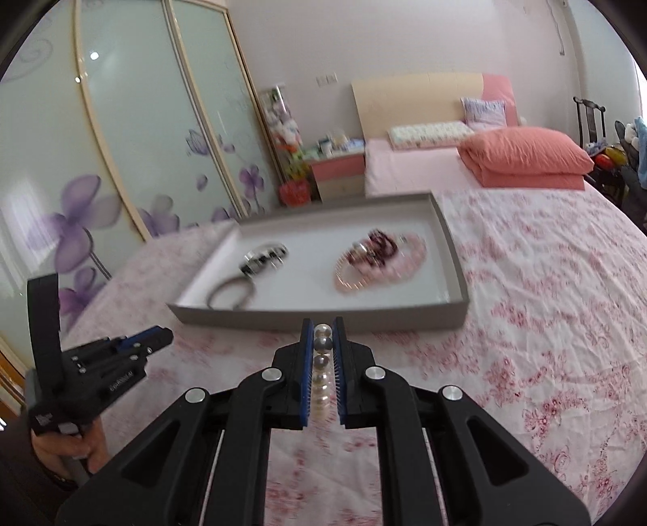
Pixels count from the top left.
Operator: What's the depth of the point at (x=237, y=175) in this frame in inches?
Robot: I'd estimate 66.7 inches.
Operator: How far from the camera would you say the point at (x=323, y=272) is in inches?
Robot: About 11.4 inches.
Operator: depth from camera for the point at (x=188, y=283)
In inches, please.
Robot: Roughly 12.3 inches.
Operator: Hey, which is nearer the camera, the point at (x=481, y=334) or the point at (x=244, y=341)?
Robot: It looks like the point at (x=481, y=334) is nearer.
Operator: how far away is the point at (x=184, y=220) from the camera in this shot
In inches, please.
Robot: 48.0 inches or so.
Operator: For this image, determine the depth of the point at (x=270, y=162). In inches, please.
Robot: I'd estimate 86.3 inches.
